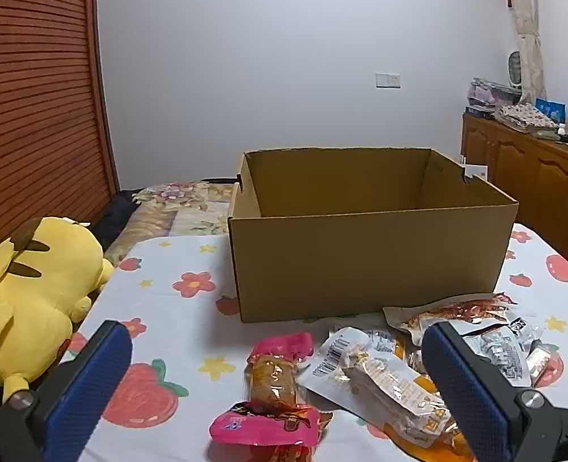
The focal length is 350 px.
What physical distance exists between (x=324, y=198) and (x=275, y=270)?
0.788ft

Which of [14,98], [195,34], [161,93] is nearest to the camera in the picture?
[14,98]

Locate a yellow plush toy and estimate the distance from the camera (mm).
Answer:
[27, 296], 507 mm

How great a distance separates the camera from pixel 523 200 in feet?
5.168

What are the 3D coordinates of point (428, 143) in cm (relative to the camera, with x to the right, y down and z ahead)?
(100.4, -60.0, 221.7)

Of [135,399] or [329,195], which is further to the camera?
[329,195]

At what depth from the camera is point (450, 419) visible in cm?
20.2

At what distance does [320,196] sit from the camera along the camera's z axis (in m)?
0.533

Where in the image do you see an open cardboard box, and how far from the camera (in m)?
(366, 262), 0.323 m

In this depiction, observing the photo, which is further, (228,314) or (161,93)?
(161,93)

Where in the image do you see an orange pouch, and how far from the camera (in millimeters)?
(447, 459), 194 millimeters

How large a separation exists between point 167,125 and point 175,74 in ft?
1.095

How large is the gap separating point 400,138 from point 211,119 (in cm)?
125.3

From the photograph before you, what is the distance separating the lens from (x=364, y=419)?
0.241 meters

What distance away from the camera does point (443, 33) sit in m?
1.858

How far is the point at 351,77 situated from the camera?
199.5cm

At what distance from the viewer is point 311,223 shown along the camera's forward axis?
29.9cm

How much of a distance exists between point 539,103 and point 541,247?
1.805m

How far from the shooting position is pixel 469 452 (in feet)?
0.642

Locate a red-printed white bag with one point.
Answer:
[456, 316]

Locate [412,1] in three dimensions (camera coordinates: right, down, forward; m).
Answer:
(0.833, -1.466, 1.762)
